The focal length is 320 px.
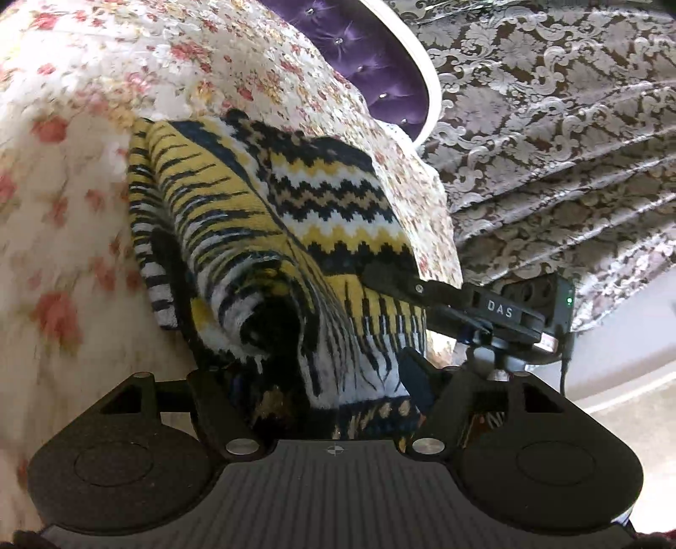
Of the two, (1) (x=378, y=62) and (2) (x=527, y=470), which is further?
(1) (x=378, y=62)

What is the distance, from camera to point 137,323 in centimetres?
11.8

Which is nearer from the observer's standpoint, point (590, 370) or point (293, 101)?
point (293, 101)

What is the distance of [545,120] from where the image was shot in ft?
2.136

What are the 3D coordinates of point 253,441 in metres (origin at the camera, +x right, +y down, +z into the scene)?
(-0.018, 0.035, 0.062)

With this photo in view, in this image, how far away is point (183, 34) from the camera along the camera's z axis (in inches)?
7.95

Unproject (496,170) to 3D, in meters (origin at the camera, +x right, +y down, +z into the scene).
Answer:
(0.493, -0.338, 0.823)

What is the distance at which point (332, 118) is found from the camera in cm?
42.4

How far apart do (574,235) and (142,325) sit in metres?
0.994

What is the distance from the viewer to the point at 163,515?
1.45 inches

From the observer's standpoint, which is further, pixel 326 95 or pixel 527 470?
pixel 326 95

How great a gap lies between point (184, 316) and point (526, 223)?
1014 millimetres

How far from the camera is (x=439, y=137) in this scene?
0.799 metres

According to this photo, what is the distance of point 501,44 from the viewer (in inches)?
19.86

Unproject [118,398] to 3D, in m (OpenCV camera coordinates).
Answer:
(-0.064, 0.035, 0.073)

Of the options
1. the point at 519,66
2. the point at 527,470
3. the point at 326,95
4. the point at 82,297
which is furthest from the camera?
the point at 519,66

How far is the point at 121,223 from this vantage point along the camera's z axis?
124 mm

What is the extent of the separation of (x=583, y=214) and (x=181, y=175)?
3.396ft

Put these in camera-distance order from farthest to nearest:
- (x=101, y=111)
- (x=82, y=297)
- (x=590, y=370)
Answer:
(x=590, y=370) → (x=101, y=111) → (x=82, y=297)

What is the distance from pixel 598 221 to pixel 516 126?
0.377 m

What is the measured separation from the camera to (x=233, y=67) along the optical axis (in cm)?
25.4

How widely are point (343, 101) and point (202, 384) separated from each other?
55.6 centimetres

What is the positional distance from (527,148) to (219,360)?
0.976 metres
